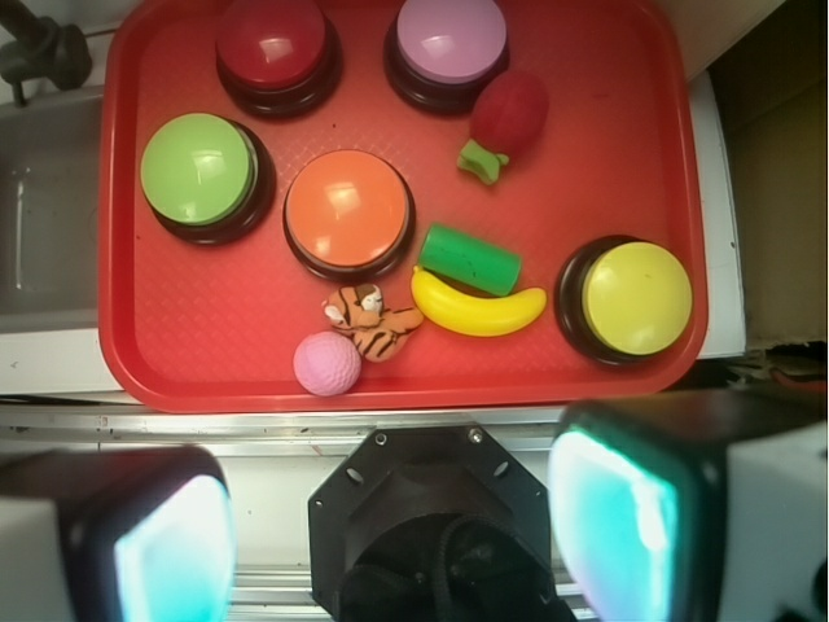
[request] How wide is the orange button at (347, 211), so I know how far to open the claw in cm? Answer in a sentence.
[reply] I'd say 7.9 cm.
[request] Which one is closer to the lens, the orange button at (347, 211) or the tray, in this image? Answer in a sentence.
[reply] The orange button is nearer.
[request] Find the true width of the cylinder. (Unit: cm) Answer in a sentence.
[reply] It's about 3.0 cm across.
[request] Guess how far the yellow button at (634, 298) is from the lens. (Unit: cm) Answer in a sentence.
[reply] It's roughly 25.9 cm from the lens.
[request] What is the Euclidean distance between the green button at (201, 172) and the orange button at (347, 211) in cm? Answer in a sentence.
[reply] They're about 9.6 cm apart.
